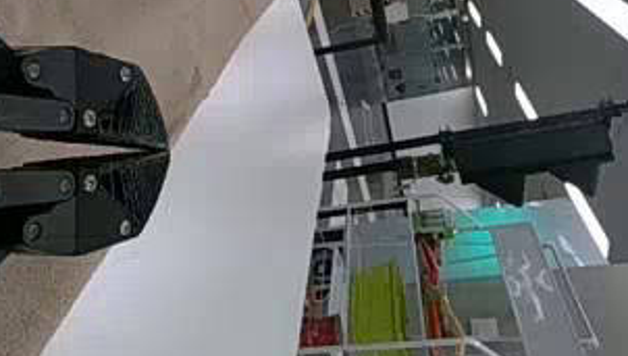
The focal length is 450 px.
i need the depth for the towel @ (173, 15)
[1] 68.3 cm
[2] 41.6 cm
[2]
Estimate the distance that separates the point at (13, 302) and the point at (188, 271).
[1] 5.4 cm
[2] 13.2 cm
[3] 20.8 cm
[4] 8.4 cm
[3]
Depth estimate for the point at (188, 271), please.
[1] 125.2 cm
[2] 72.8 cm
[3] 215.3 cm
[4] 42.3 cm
[4]
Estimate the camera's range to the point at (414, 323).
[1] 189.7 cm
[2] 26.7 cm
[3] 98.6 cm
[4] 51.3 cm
[1]
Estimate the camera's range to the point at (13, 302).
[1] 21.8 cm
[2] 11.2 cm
[1]
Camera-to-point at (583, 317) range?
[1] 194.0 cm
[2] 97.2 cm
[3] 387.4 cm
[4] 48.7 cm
[1]
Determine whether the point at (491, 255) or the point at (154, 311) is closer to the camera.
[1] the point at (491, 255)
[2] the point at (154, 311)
[2]
